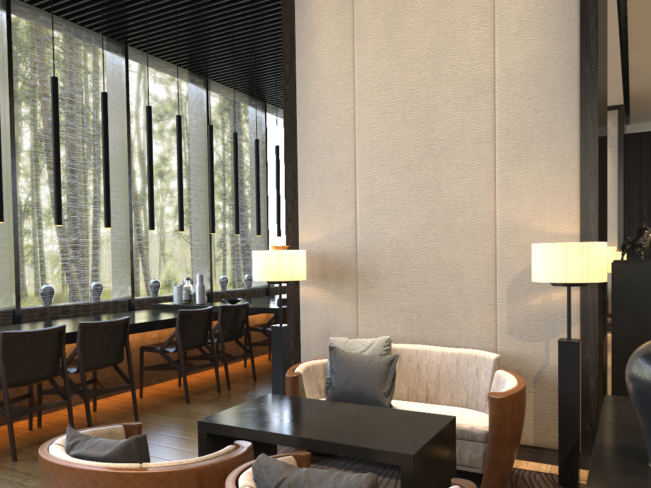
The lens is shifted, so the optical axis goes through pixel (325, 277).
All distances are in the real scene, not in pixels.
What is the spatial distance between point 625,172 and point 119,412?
43.2 feet

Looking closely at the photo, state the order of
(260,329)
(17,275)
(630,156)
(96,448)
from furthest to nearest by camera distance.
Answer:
(630,156)
(260,329)
(17,275)
(96,448)

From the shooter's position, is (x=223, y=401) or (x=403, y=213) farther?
(x=223, y=401)

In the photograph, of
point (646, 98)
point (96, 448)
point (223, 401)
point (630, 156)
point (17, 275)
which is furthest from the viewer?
point (630, 156)

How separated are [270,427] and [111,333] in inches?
91.9

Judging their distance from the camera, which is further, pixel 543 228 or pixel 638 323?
pixel 638 323

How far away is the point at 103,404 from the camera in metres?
4.98

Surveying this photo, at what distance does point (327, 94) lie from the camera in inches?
159

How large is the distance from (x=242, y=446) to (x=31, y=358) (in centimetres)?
234

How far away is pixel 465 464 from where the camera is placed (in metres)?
3.01

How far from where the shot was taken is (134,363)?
5517 millimetres

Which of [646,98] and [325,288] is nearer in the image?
[325,288]

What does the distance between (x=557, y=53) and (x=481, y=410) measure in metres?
2.14

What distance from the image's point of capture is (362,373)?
134 inches

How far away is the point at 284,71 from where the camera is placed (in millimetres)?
4180

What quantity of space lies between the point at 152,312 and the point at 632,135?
40.8 ft

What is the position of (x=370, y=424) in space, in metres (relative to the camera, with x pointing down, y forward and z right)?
(0.65, 2.49, 0.20)

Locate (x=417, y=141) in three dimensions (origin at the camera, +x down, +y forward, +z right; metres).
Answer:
(-0.90, 3.73, 0.61)

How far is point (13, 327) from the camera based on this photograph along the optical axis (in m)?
4.91

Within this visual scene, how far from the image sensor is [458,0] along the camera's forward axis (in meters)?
3.56

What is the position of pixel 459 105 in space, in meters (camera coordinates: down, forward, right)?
(-1.10, 3.58, 0.86)

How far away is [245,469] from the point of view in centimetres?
185

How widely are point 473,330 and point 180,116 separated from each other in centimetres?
411
